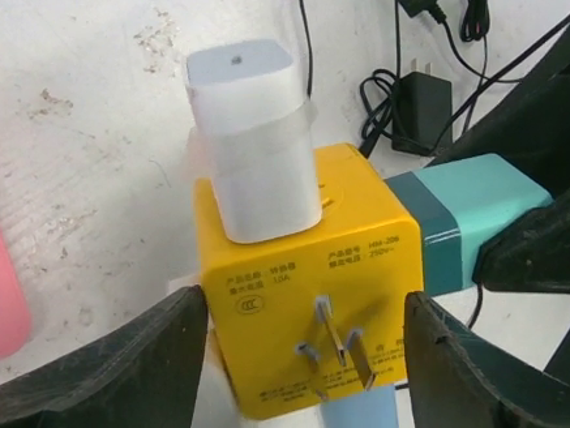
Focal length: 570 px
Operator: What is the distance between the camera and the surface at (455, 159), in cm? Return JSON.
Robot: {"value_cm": 19.5}
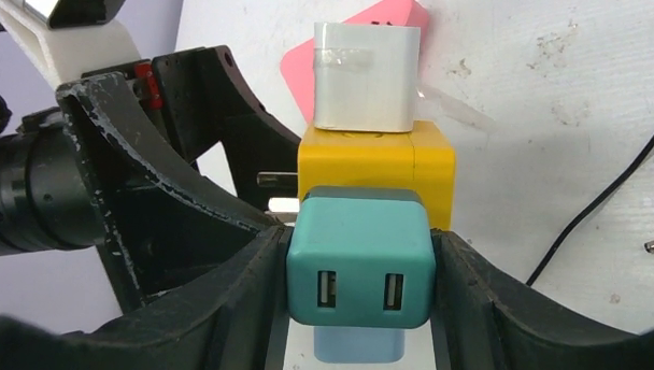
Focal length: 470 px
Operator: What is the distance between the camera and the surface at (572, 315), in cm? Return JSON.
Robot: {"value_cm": 7.5}
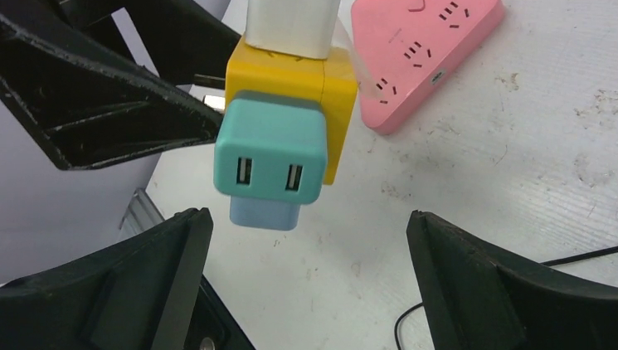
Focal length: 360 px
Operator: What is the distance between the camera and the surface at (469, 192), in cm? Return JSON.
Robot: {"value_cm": 28.6}
